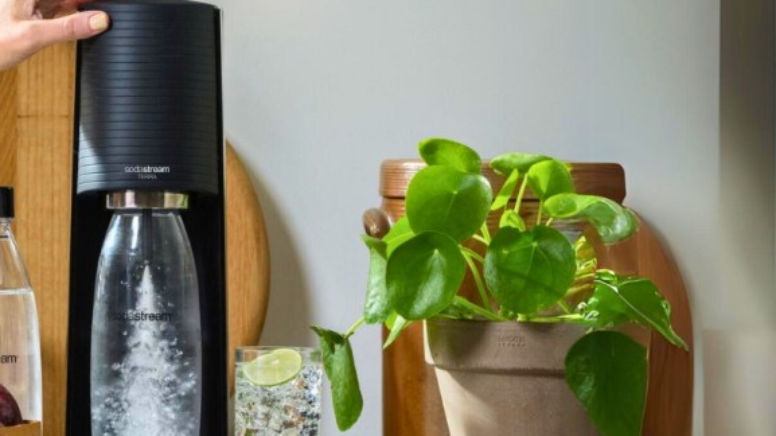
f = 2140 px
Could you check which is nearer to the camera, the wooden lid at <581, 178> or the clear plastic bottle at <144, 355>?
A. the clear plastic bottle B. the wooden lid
A

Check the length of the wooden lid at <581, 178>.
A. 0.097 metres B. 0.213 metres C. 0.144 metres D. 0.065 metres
B

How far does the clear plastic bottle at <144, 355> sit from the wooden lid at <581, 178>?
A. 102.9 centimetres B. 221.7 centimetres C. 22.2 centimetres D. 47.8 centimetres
D

